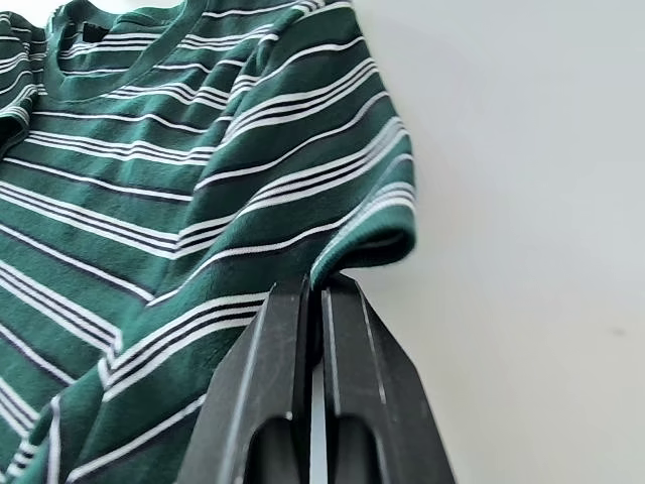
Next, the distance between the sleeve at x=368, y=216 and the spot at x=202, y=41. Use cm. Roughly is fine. The sleeve at x=368, y=216 and the spot at x=202, y=41 sit about 15 centimeters from each other.
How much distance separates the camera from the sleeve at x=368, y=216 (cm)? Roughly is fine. Relative to the camera, the sleeve at x=368, y=216 sits at a depth of 9 centimeters.
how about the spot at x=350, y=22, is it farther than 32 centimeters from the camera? no
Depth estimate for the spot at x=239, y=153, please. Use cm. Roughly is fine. The estimated depth of the spot at x=239, y=153 from the camera is 12 centimeters.
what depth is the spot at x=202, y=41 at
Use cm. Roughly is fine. The photo places the spot at x=202, y=41 at a depth of 17 centimeters.
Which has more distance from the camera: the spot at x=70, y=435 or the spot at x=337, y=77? For the spot at x=337, y=77 versus the spot at x=70, y=435, the deeper object is the spot at x=337, y=77.
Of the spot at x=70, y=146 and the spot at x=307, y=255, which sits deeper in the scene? Of the spot at x=70, y=146 and the spot at x=307, y=255, the one farther from the camera is the spot at x=70, y=146.
